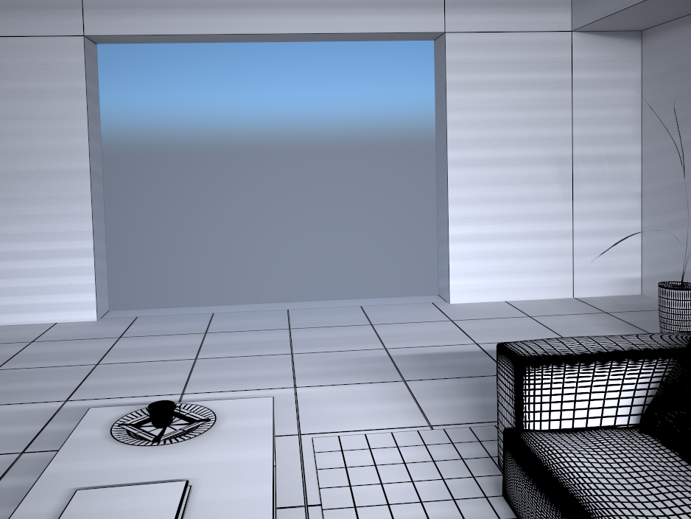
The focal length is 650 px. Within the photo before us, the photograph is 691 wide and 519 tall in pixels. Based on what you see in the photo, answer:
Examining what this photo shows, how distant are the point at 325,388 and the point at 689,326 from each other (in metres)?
2.12

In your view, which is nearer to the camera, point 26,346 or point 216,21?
point 26,346

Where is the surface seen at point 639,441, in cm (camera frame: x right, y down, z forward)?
(97, 59, 223)

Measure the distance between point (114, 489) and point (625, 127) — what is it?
16.4 ft

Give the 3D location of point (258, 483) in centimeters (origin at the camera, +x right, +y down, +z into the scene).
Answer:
(-23, 59, 180)

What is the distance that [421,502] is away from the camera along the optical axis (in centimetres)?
245

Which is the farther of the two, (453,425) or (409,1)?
(409,1)

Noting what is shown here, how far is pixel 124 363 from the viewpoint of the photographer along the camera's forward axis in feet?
13.5

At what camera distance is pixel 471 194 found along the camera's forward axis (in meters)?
5.34

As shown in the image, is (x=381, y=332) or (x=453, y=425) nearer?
(x=453, y=425)

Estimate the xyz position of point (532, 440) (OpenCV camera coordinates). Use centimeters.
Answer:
(61, 59, 221)

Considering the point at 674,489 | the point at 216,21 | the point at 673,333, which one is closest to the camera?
the point at 674,489

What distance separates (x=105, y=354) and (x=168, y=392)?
0.92 metres

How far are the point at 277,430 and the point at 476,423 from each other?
3.03 ft

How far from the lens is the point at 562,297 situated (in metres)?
5.56

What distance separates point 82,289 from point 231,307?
1.20m

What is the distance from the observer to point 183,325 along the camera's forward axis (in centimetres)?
497

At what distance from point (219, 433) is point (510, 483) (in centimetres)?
96

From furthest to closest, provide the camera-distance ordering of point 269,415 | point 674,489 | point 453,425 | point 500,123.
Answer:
1. point 500,123
2. point 453,425
3. point 269,415
4. point 674,489

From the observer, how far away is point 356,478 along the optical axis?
263 cm

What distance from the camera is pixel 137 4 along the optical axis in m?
4.81

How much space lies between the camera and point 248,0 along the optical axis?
4.90 meters

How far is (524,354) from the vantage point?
91.2 inches
